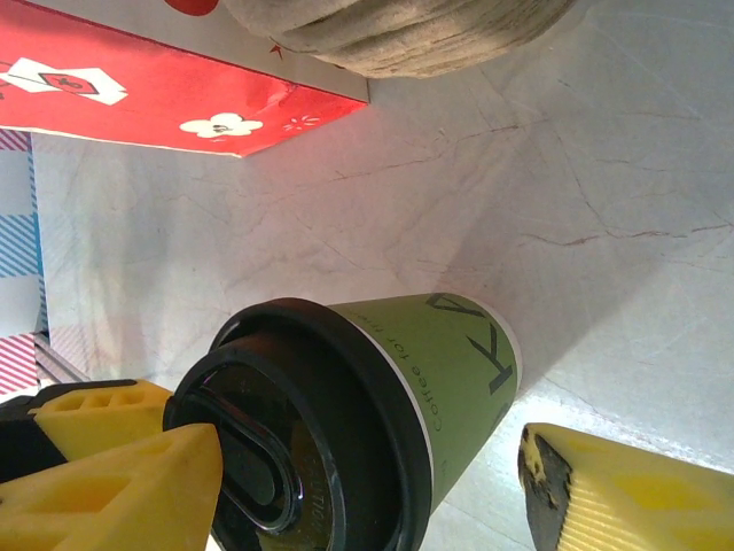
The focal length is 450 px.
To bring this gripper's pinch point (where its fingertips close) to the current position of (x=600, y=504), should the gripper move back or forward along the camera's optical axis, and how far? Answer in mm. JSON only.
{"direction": "back", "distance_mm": 30}

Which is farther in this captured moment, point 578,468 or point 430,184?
point 430,184

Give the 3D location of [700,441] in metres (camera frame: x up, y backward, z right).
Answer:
(-0.059, -0.160, 0.121)

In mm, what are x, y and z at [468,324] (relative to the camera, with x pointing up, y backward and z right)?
(-17, -167, 39)

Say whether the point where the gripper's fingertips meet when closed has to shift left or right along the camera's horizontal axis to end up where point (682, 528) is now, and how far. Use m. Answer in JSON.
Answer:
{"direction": "right", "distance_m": 0.039}

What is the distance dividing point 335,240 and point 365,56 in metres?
0.127

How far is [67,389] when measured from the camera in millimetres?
197

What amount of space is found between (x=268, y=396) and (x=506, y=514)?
0.158 m

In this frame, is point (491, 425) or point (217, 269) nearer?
point (491, 425)

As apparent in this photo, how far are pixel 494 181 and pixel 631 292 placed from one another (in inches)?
2.74

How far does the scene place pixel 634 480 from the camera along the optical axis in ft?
0.228

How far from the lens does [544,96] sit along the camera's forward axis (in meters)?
0.178

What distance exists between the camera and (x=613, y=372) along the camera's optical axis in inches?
6.89

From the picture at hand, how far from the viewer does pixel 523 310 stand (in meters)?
0.195

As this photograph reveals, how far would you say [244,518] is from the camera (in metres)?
0.127

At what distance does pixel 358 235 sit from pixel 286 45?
0.120 meters

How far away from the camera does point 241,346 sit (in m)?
0.119

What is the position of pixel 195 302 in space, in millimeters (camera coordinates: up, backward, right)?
(-21, -365, -135)

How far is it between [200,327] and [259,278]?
94 millimetres

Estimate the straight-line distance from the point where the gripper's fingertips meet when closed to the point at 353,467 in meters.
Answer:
0.013

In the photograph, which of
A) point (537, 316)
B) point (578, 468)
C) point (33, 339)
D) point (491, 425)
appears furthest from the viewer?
point (33, 339)

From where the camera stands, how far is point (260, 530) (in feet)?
0.405

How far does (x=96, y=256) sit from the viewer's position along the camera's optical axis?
48.1 cm

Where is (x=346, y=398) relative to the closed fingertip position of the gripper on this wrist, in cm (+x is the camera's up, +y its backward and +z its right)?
(0.6, -1.6, -0.5)

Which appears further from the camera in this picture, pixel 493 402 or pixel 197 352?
pixel 197 352

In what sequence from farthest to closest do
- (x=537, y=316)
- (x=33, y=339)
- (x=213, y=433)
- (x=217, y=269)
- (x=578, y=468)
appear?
(x=33, y=339) > (x=217, y=269) > (x=537, y=316) > (x=213, y=433) > (x=578, y=468)

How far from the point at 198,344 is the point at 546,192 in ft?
0.968
